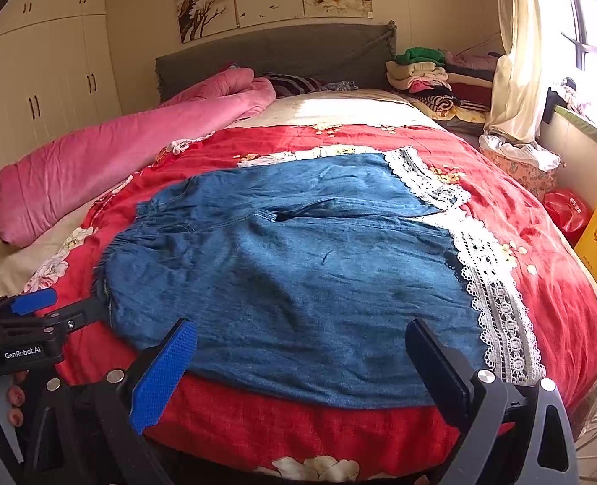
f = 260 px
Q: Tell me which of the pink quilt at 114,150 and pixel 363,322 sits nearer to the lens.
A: Pixel 363,322.
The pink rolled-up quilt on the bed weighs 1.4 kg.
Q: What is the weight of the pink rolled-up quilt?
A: The pink rolled-up quilt weighs 1.4 kg.
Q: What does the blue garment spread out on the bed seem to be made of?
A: It seems to be made of denim or a similar woven fabric.
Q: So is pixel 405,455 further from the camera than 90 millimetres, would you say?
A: Yes.
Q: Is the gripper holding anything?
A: No, the grippers in view don't seem to be holding anything.
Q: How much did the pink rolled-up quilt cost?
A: Can't tell from the photo.
